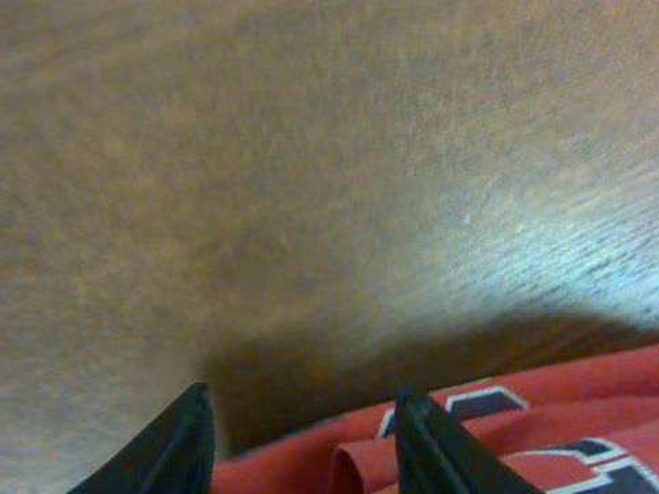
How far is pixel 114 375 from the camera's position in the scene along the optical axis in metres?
0.12

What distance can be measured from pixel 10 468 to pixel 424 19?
0.18 meters

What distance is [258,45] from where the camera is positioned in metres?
0.14

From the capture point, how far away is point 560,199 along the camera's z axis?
0.16 meters

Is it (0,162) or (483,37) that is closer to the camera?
(0,162)

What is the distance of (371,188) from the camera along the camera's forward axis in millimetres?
143

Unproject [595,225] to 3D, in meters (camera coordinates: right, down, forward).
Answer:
(0.094, -0.008, 0.161)

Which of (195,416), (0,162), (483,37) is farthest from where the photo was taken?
(483,37)

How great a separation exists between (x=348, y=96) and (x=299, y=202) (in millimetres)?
38

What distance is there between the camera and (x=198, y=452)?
8.1 centimetres

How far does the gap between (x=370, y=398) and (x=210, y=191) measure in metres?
0.08

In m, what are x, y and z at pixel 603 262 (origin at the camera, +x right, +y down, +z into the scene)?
(0.096, 0.006, 0.161)

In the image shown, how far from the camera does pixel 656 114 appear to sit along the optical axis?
6.63 inches

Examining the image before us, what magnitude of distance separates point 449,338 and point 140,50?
131 mm

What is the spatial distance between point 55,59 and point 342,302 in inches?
4.34

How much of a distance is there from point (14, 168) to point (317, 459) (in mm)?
118

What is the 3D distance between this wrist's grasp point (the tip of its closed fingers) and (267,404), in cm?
4.3

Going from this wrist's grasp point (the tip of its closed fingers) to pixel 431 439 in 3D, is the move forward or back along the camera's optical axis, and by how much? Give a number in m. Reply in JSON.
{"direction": "back", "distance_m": 0.025}

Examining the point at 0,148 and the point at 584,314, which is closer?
the point at 0,148

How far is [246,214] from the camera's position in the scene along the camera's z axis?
0.13m

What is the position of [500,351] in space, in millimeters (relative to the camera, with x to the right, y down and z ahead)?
(57, 35, 151)

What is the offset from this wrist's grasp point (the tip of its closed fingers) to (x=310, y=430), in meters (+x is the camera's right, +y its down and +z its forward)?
(0.000, 0.020, 0.035)

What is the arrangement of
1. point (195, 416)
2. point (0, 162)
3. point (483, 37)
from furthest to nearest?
point (483, 37)
point (0, 162)
point (195, 416)

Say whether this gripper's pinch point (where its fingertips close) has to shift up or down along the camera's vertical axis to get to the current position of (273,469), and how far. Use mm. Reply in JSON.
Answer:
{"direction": "down", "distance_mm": 28}

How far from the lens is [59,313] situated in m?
0.12

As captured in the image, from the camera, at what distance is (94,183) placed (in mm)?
124
